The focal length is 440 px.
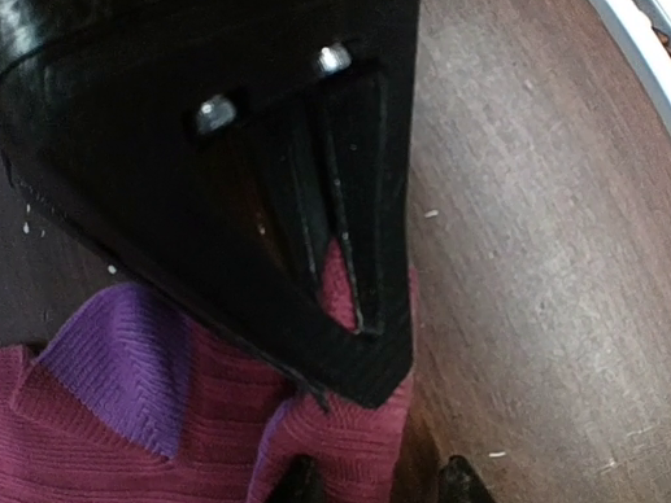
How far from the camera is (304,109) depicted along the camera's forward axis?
7.0 cm

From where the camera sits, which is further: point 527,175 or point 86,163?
point 527,175

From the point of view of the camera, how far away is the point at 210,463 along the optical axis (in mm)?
109

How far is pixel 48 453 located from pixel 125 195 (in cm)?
13.1

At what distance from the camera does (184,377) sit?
0.109m

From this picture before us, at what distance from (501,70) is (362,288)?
7.3 cm

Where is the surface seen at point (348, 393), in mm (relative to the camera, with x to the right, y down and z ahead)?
(2, 26, 77)

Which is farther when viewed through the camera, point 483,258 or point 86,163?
point 483,258

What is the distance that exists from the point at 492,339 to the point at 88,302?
10.9cm

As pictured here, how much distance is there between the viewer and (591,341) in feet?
0.318

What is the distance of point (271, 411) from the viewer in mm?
107

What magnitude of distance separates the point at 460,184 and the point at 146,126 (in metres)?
0.084

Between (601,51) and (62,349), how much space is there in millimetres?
177

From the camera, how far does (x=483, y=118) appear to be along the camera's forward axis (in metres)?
0.106

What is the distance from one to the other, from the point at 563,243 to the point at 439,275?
0.110 feet

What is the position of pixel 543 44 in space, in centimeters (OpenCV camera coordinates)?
(5.7, -5.9, 10.4)

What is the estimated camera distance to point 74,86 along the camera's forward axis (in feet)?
0.106

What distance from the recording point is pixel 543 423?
9.8 cm

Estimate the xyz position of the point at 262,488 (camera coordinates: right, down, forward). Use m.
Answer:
(-0.018, 0.055, 0.092)

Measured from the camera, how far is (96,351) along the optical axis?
4.29 inches
